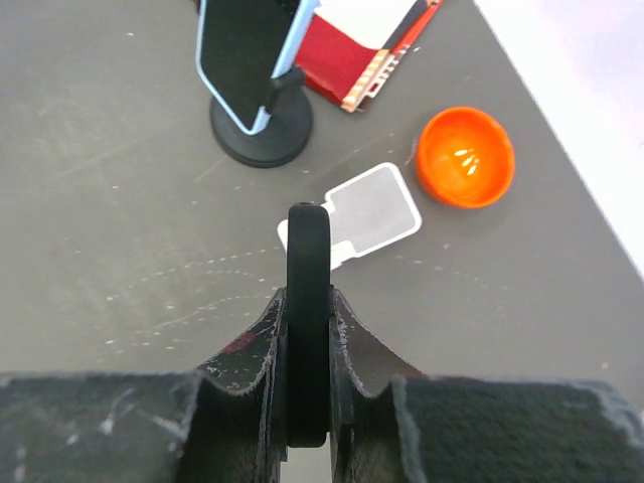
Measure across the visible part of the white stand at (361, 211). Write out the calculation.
Actual size ≈ 6.5 cm
Endpoints: (347, 181), (378, 248)
Apparent size = √((378 − 347)² + (248 − 181)²) = 74 px
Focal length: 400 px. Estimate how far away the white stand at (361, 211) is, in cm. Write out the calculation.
Distance from the camera = focal length × actual size / apparent size = 400 × 6.5 / 74 = 35.1 cm
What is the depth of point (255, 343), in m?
0.094
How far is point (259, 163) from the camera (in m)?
0.422
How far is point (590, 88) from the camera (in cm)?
48.4
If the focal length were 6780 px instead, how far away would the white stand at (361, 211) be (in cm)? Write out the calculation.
Distance from the camera = focal length × actual size / apparent size = 6780 × 6.5 / 74 = 595.5 cm
